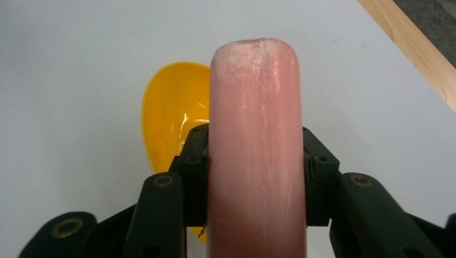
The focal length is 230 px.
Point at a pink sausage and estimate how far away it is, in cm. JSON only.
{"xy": [255, 190], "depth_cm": 7.1}
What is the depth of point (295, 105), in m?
0.077
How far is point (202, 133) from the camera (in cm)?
9.6
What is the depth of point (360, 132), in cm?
20.4
